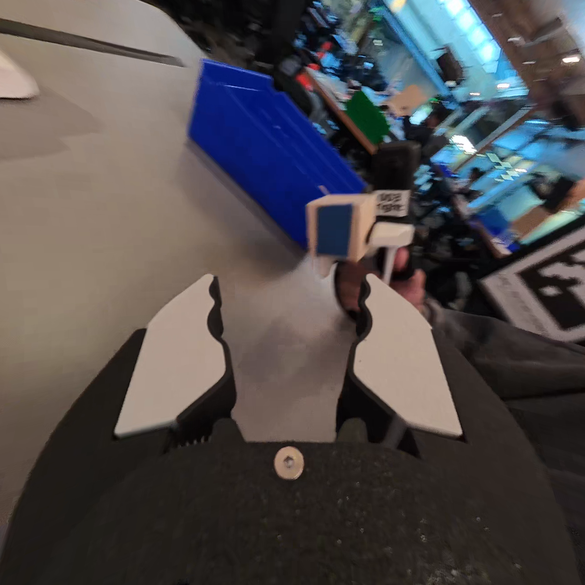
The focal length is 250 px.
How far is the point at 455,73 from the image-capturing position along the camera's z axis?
1971 mm

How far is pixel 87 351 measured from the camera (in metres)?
0.18

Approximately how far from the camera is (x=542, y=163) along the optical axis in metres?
4.51

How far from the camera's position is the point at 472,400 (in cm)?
6.5

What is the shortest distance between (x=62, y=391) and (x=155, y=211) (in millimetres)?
198

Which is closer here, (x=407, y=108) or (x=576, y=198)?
(x=407, y=108)

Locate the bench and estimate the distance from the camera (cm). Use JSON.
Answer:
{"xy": [95, 221], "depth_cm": 23.4}

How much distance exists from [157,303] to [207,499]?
22.0 cm

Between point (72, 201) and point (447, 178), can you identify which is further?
point (447, 178)

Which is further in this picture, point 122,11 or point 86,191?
point 122,11

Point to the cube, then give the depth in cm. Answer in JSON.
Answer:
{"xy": [335, 232], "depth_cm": 16.9}

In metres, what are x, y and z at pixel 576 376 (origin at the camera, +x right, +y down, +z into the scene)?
(0.360, 0.107, 0.312)

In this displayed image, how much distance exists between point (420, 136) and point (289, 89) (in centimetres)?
192.1

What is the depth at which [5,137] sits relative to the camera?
0.725 ft

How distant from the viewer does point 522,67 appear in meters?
4.25

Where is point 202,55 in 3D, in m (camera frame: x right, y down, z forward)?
(-0.216, -0.572, 0.592)

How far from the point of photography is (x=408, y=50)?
433.3 centimetres

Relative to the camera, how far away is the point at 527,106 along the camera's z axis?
4.47 metres

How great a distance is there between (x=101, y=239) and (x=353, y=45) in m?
6.00
